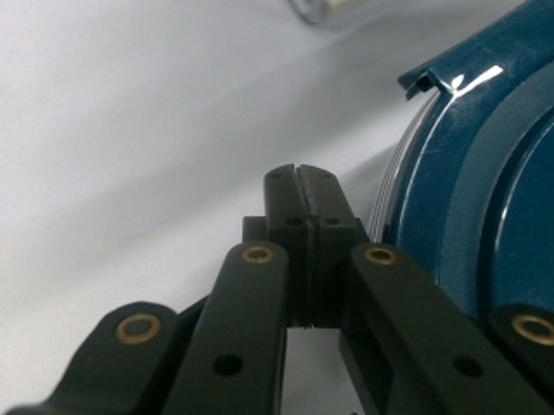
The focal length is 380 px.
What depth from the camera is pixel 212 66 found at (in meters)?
0.144

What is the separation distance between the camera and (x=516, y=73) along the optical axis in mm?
96

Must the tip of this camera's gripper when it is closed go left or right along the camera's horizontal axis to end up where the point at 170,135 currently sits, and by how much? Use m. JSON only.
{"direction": "left", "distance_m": 0.043}

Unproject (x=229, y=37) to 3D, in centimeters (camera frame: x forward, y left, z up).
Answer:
(14.6, 1.9, 6.7)

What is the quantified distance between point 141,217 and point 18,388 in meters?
0.069

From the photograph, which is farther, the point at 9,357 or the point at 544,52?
the point at 9,357

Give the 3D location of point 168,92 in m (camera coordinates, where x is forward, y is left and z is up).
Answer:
(0.141, 0.041, 0.043)

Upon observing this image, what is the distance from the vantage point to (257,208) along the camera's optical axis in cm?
13.7

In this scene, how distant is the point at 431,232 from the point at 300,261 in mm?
35

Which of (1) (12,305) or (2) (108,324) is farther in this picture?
(1) (12,305)

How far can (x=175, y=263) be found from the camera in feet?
0.430

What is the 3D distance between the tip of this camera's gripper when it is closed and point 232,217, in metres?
0.035

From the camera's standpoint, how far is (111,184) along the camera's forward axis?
133 millimetres

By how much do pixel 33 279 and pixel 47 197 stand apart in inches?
1.12

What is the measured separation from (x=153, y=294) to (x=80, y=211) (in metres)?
0.039

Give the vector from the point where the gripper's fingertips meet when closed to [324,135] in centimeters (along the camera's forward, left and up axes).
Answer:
(3.6, -1.5, 2.3)

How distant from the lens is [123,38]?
144 millimetres

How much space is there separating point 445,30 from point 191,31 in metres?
0.104

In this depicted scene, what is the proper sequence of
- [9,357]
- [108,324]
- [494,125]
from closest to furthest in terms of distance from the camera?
1. [108,324]
2. [494,125]
3. [9,357]

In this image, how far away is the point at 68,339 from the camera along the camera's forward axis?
4.91 inches

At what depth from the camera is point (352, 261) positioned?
7.6cm

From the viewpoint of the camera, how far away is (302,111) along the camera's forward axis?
144mm

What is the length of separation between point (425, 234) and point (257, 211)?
0.061 metres

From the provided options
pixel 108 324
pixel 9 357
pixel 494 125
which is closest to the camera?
pixel 108 324

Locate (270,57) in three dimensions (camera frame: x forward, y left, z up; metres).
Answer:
(0.146, 0.002, 0.058)

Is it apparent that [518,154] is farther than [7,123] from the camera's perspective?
No

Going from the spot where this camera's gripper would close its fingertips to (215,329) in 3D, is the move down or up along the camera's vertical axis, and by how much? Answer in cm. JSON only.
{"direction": "down", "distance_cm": 2.3}
